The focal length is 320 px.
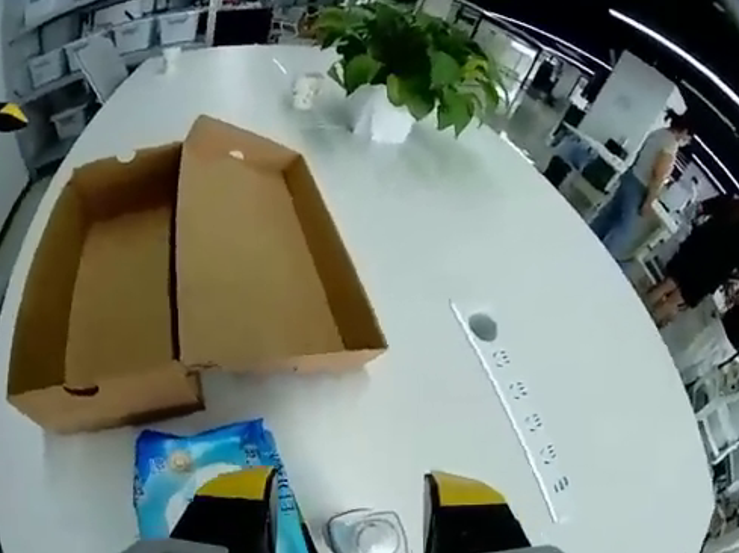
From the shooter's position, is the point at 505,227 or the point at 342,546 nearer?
the point at 342,546

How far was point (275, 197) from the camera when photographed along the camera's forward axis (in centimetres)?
37.3

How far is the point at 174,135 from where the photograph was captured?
0.48m

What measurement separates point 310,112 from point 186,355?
641 millimetres

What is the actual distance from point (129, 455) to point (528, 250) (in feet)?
2.03

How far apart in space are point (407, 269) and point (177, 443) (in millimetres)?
311

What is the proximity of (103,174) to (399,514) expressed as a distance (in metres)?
0.49

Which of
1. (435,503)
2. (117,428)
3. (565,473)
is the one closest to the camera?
(435,503)

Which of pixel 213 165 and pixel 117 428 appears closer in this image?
pixel 117 428

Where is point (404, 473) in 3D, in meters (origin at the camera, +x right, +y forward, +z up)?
(0.032, 0.235, -0.167)

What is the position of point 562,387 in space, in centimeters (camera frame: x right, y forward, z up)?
(25.7, 34.6, -13.5)

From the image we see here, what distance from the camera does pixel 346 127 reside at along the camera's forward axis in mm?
630

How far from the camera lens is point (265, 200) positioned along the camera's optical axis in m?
0.35

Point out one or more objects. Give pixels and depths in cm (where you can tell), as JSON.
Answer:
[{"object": "clear bottle", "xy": [366, 540]}, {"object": "pack", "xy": [206, 457], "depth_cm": 17.4}, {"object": "tray", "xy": [179, 275], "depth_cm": 19.7}, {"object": "socket strip", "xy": [522, 404], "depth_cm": 31.3}, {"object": "table", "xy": [460, 234], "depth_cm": 47.6}]

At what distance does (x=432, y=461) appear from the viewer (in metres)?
0.25

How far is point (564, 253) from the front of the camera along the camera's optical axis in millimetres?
569

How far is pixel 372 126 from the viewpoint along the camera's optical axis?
1.919 ft

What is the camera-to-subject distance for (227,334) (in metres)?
0.20
